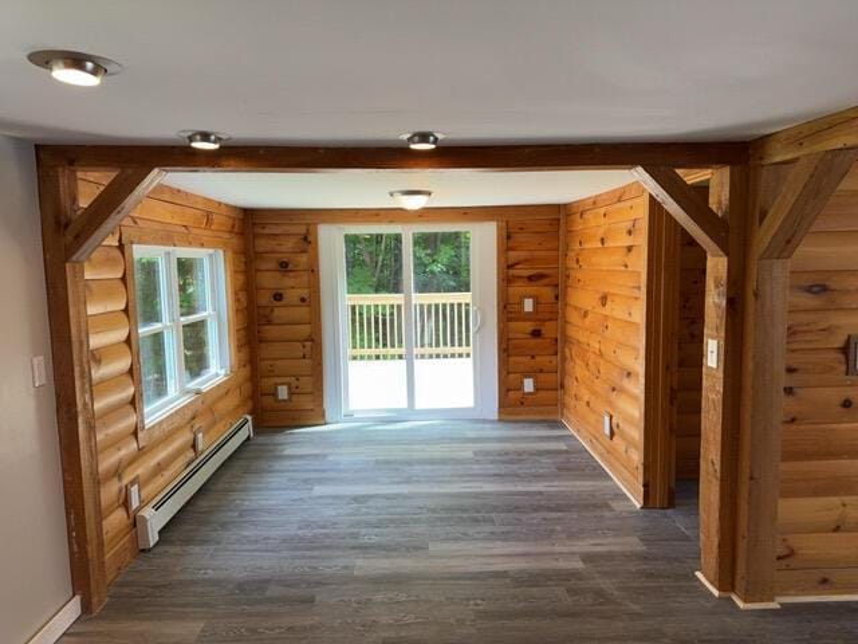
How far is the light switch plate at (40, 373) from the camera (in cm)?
212.3
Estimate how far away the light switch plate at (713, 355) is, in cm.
236.9
